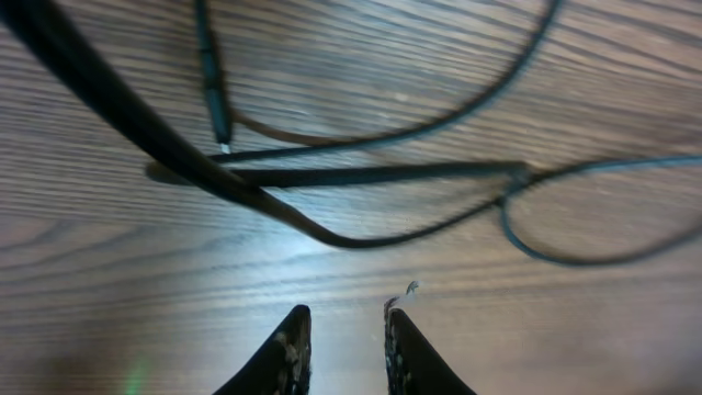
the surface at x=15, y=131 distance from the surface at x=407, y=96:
15.5 cm.
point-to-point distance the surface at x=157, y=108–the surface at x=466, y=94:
12.7 cm.
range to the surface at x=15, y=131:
13.7 cm.
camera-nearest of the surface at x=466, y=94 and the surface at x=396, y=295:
The surface at x=466, y=94.
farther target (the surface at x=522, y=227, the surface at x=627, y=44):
The surface at x=522, y=227.
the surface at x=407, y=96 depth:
14.9 cm.
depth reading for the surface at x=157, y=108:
13.9 cm.
